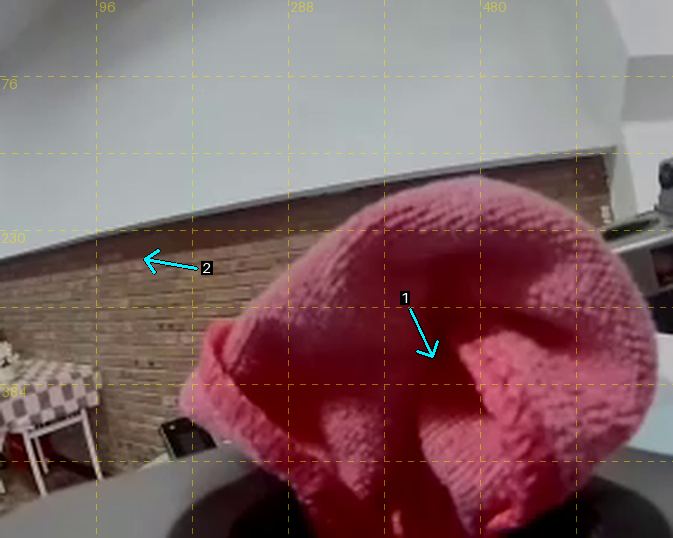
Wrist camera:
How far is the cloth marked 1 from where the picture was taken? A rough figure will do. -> 8 centimetres
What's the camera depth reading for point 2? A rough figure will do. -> 164 centimetres
